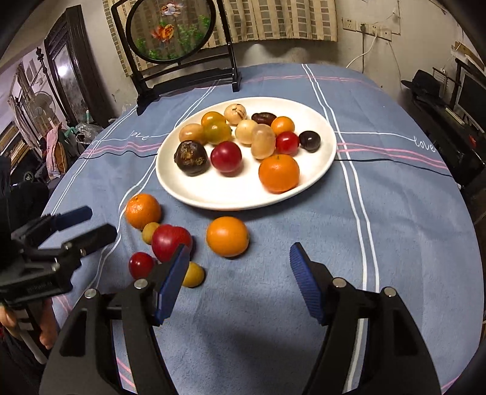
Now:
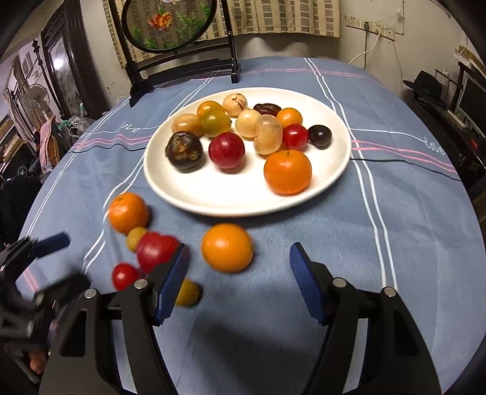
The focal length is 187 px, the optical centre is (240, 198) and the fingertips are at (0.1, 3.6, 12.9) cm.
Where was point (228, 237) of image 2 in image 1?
[228, 228]
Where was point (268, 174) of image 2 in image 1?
[262, 176]
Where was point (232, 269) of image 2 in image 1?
[231, 254]
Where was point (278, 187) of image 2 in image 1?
[270, 186]
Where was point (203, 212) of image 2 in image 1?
[208, 207]
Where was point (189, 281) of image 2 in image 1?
[195, 265]
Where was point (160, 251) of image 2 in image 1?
[172, 240]
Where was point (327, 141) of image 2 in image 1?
[316, 145]
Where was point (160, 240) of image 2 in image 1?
[172, 231]
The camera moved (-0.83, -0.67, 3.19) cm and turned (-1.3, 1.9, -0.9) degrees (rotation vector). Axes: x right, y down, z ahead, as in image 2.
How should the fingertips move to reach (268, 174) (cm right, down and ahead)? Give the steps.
Same point in image 1: (262, 176)
Lens distortion: small
Without the rotation = (262, 176) rotated by (1.3, -1.9, 0.9) degrees = (256, 172)
Parallax in x = 256 − 268 = -12 px
Pixels from centre = 256 − 240 = 16 px
Depth = (focal length × move right − pixels from centre × move ahead) ÷ parallax = (187 × (-0.83) − 16 × 3.19) ÷ (-12) = (-155.21 − 51.04) ÷ (-12) = -206.25 ÷ (-12) = 17.2 cm
Right of the camera = (x − centre x) × depth ÷ focal length = (268 − 240) × 17.2 ÷ 187 = 2.6 cm
Down from the camera = (y − centre y) × depth ÷ focal length = (174 − 198) × 17.2 ÷ 187 = -2.2 cm
Offset = (right, down, depth) − fingertips = (2.6, -2.2, 17.2) − (0.1, 3.6, 12.9) = (2.5, -5.8, 4.3) cm
Is that point where the fingertips would close? no
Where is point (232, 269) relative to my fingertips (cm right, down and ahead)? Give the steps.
Same point in image 1: (231, 254)
Lens distortion: too large to triangulate
Depth by eye ≈ 13.0 cm
Right of the camera ≈ -0.6 cm
Down from the camera ≈ 5.2 cm
Offset = (right, down, depth) − fingertips = (-0.6, 5.2, 13.0) − (0.1, 3.6, 12.9) = (-0.7, 1.6, 0.1) cm
Is that point where the fingertips would close? maybe
